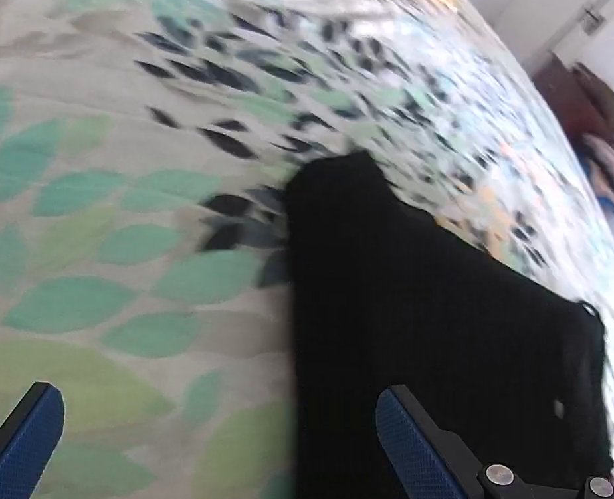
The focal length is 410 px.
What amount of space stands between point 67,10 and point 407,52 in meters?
0.464

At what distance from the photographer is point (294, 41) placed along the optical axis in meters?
0.407

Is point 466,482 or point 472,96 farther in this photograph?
point 472,96

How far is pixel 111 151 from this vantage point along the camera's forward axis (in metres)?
0.211

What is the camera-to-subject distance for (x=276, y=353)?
0.664 ft

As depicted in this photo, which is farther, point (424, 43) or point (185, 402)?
point (424, 43)

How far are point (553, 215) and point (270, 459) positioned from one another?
0.619 m

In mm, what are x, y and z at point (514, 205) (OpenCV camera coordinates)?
(279, -60, 494)

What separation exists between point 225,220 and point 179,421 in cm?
11.4

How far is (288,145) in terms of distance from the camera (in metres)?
0.300

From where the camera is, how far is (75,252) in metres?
0.171

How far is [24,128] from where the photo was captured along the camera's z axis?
0.187 m

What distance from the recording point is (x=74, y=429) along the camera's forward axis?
0.433ft

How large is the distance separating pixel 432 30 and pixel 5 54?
0.755 metres

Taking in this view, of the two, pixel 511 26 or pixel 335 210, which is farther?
pixel 511 26

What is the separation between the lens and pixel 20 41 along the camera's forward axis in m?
0.218

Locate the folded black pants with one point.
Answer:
(436, 366)

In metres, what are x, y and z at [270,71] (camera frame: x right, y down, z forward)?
(-0.028, -0.163, 0.351)
